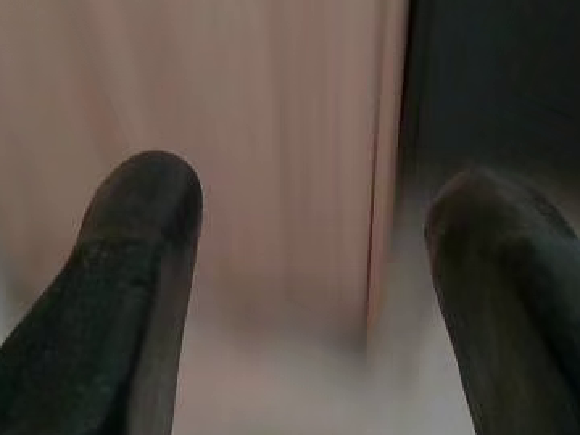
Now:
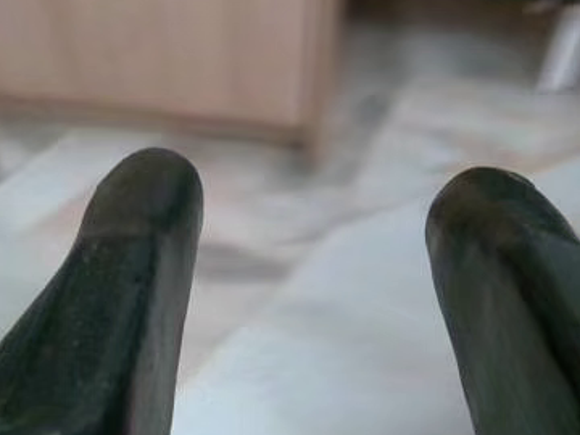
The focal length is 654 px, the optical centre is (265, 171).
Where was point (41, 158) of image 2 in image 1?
hidden
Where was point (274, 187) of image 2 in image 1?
[326, 364]
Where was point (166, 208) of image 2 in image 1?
on the gripper
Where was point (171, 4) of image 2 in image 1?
[227, 196]
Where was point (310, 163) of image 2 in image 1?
[362, 339]
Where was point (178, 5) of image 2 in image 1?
[234, 198]
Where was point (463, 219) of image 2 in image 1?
on the gripper
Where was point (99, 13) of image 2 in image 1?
hidden
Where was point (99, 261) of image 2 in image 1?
on the gripper
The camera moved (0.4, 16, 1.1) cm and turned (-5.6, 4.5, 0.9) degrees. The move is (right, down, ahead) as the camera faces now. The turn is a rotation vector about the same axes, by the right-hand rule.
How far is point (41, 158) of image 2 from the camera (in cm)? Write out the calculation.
In image 1: hidden, so can't triangulate
Depth: about 100.3 cm
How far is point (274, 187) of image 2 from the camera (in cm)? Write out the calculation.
In image 1: (326, 364)
Lens distortion: small
With the camera's turn undone = (326, 364) rotated by (5.6, -4.5, -0.9) degrees = (276, 295)
Parallax in y = 295 - 187 = 108 px
Pixels from centre = 295 - 171 = 124 px
Depth = (focal length * move down - pixels from centre * move ahead) / parallax = (654 * 16 - 124 * 1.1) / 108 = (10464 - 136.4) / 108 = 10327.6 / 108 = 95.6 cm
